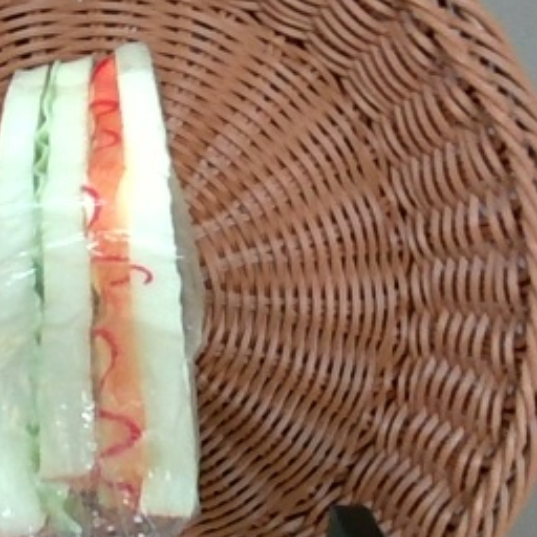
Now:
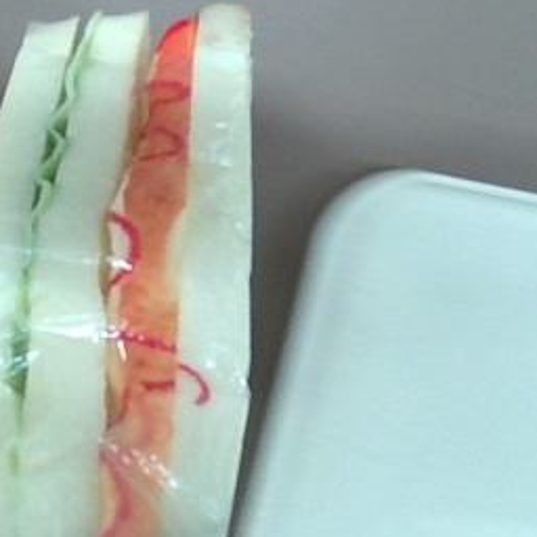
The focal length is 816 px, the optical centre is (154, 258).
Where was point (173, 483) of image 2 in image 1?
moved
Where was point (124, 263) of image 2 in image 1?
moved
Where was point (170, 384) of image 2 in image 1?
moved
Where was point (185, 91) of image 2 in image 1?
moved
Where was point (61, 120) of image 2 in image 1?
moved
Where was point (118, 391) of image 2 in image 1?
moved
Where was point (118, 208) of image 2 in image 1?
moved
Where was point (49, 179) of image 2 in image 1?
moved
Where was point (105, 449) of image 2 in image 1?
moved
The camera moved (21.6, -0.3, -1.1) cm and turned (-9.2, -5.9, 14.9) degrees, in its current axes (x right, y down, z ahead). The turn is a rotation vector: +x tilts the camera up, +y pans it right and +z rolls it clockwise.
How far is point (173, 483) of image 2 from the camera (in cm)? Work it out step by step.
Match in image 1: it moved, so can't triangulate
Depth by eye ≈ 12.1 cm
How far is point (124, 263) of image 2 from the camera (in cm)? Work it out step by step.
Match in image 1: it moved, so can't triangulate
Depth by eye ≈ 13.9 cm
